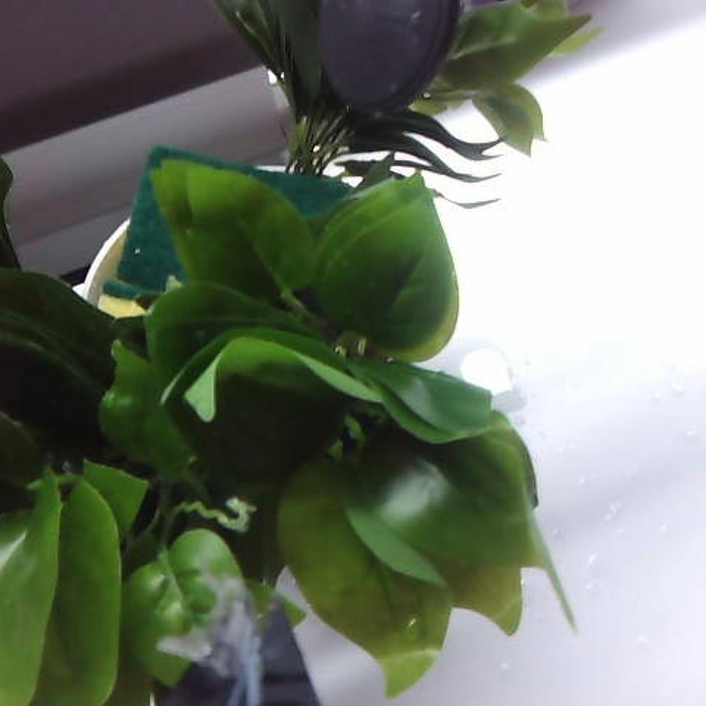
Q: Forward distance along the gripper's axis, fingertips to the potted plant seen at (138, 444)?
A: 0.081 meters
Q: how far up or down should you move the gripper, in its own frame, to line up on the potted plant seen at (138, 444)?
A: 0.029 meters down
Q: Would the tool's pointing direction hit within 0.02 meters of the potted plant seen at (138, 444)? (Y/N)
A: N
